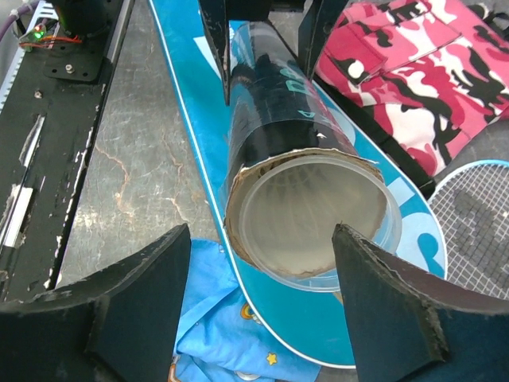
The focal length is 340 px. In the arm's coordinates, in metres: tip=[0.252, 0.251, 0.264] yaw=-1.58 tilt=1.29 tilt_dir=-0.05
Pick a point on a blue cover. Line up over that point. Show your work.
Blue cover: at (301, 314)
Where the gripper would land: (260, 233)
Gap right in the picture ≈ 0.073 m
Gap up in the picture ≈ -0.022 m
Picture right, in the arm's axes = (cos(yaw), sin(yaw)) = (cos(-1.58), sin(-1.58)) = (-0.009, -1.000)
Picture up, in the arm's axes = (-sin(yaw), cos(yaw)) = (1.000, -0.009)
Move = gap right × picture right + gap up × picture up = 0.073 × (-0.009, -1.000) + (-0.022) × (1.000, -0.009) = (-0.023, -0.073) m
Goal = tip + move = (0.252, 0.251) + (-0.023, -0.073) = (0.229, 0.178) m
Length of the move = √((-0.023)² + (-0.073)²) = 0.077 m
Lined up to begin with (within 0.02 m)? 0.077 ≥ 0.02, so no
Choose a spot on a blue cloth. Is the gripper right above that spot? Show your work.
Blue cloth: at (226, 344)
Where the gripper would land: (260, 233)
Gap right in the picture ≈ -0.006 m
Gap up in the picture ≈ -0.050 m
Picture right, in the arm's axes = (cos(yaw), sin(yaw)) = (cos(-1.58), sin(-1.58)) = (-0.009, -1.000)
Picture up, in the arm's axes = (-sin(yaw), cos(yaw)) = (1.000, -0.009)
Move = gap right × picture right + gap up × picture up = -0.006 × (-0.009, -1.000) + (-0.050) × (1.000, -0.009) = (-0.050, 0.006) m
Goal = tip + move = (0.252, 0.251) + (-0.050, 0.006) = (0.202, 0.257) m
Length of the move = √((-0.050)² + 0.006²) = 0.050 m
Lined up (within 0.02 m)? 0.050 ≥ 0.02, so no
